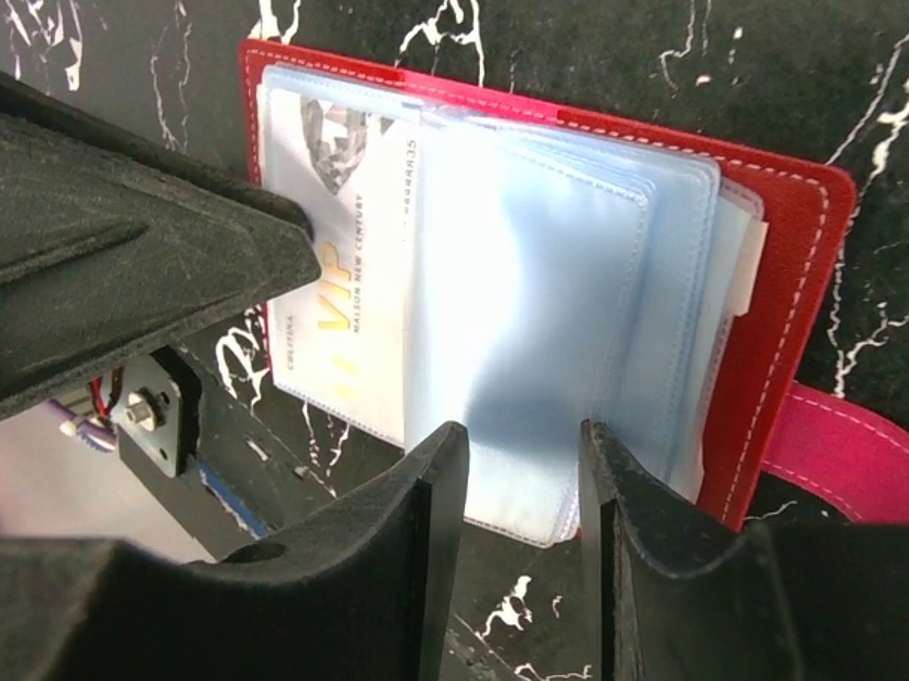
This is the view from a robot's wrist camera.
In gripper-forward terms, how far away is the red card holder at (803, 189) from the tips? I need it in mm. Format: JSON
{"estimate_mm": 10}

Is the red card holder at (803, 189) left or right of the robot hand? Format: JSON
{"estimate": "right"}

